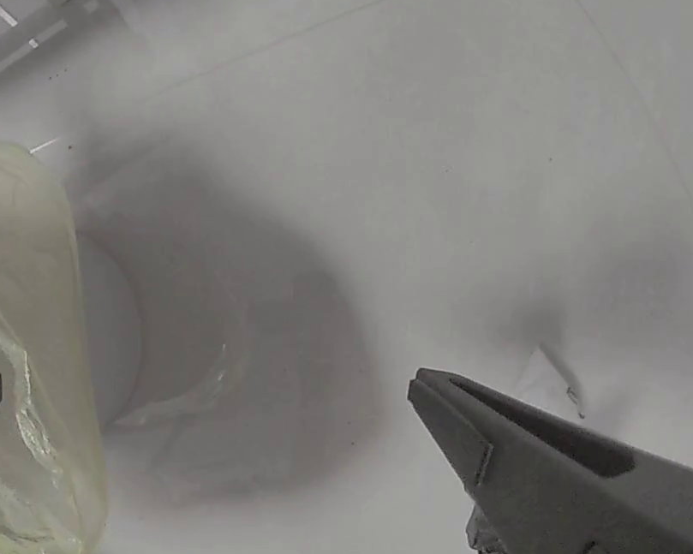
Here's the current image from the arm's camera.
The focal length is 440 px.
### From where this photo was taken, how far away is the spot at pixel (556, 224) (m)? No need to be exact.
0.36m

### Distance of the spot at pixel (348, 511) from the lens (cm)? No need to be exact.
35cm

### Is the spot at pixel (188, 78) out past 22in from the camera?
no

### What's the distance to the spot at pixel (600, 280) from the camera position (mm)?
365mm

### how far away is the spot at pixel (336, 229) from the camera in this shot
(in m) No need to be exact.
0.35m

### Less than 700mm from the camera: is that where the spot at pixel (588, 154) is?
yes

